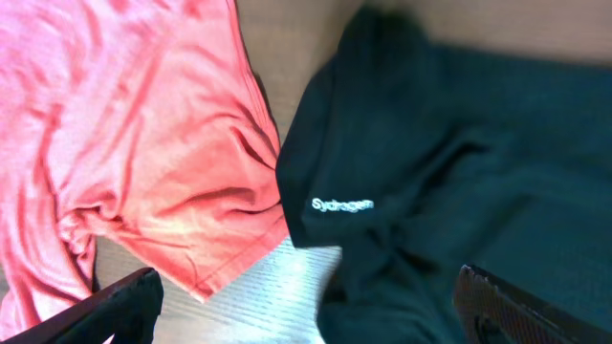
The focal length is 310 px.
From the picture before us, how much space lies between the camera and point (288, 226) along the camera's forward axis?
0.306 m

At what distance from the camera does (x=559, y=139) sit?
0.287 meters

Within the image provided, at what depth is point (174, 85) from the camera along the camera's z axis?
0.326m

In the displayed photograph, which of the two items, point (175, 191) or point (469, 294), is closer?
point (469, 294)

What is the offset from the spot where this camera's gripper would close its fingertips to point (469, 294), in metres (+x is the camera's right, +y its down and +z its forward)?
(0.046, 0.000, -0.010)

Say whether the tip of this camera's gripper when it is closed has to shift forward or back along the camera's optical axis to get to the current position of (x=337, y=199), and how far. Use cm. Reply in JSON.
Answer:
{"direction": "forward", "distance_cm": 19.4}

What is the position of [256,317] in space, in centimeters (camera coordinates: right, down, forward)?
(-5.7, 16.0, 33.9)

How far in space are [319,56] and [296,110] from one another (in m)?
0.059

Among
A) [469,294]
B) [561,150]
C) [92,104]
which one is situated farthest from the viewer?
[92,104]

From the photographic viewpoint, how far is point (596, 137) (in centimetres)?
28.3

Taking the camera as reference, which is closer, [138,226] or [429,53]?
[429,53]

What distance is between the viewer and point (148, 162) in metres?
0.334

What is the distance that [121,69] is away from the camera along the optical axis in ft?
1.074

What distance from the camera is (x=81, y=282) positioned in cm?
34.4

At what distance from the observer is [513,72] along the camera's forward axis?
0.288 meters

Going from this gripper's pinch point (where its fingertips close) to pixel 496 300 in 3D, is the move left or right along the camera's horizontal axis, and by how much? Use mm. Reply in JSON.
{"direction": "right", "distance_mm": 47}

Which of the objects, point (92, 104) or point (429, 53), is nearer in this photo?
point (429, 53)

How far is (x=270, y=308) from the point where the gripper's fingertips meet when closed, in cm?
27.0

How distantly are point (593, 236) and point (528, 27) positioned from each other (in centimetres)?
20.6

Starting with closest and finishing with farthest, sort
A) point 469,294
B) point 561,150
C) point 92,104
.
1. point 469,294
2. point 561,150
3. point 92,104

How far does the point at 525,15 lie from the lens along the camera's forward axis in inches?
11.15

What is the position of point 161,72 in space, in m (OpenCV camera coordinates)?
(-0.156, -0.106, 0.326)

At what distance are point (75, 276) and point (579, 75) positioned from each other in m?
0.550

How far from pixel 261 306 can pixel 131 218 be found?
6.78 inches

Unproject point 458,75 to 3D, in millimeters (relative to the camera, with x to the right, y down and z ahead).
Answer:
(143, -93, 294)

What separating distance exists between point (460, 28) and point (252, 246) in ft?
0.970

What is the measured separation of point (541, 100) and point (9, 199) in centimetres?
56.5
